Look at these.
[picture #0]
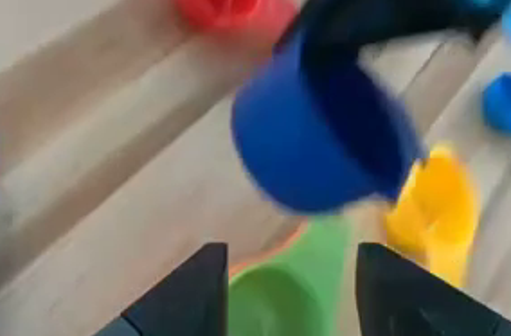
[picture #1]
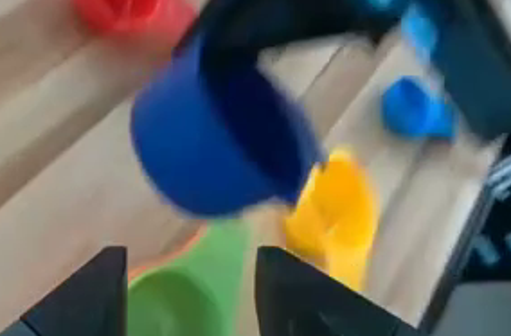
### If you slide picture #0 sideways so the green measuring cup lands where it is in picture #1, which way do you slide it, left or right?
left

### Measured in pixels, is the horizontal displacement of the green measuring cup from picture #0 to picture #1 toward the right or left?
left

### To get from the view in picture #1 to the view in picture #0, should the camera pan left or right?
left

